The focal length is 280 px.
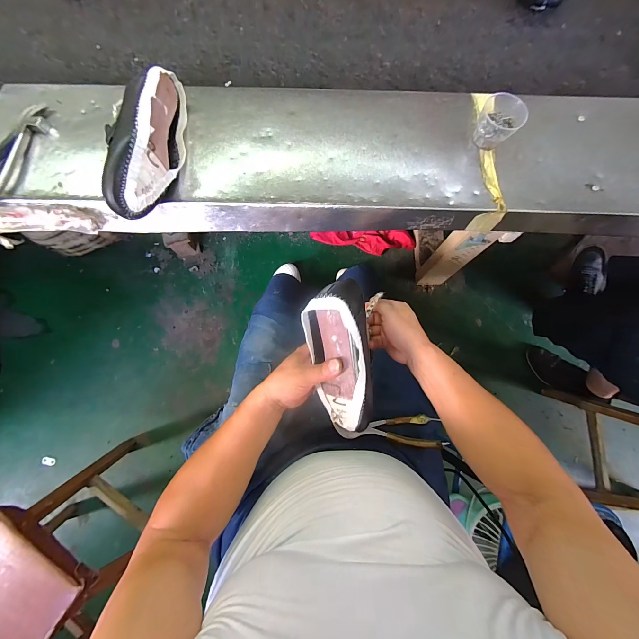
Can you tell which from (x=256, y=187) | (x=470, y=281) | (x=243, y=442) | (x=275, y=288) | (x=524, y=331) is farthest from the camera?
(x=470, y=281)

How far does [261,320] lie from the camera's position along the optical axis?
1.994ft

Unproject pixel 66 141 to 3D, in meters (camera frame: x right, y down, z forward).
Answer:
(-0.413, -0.290, 0.465)

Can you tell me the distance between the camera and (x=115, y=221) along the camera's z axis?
45.8 cm

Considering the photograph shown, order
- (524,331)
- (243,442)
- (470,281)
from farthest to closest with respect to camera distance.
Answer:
1. (470,281)
2. (524,331)
3. (243,442)

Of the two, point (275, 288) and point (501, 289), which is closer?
point (275, 288)

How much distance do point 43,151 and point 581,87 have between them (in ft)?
3.15

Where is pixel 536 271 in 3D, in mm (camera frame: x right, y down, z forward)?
(843, -185, 1107)

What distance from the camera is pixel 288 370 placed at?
0.39 metres

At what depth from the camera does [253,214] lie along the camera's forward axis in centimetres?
44.4

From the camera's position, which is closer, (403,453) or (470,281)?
(403,453)

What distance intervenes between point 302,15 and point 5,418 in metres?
1.57

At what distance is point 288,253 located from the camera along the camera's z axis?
1.15 m

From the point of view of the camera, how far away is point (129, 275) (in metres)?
1.16

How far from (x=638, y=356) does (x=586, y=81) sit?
1.925 feet

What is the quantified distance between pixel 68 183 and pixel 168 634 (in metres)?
0.59

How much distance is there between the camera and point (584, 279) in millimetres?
999

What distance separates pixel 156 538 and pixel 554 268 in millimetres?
1373

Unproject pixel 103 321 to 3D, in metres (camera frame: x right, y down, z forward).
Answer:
(-0.850, 0.007, 1.120)

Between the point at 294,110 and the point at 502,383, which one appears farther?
the point at 502,383

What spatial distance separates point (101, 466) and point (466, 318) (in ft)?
4.36

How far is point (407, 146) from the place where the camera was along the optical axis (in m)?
0.46

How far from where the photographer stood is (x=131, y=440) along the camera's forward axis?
39.72 inches
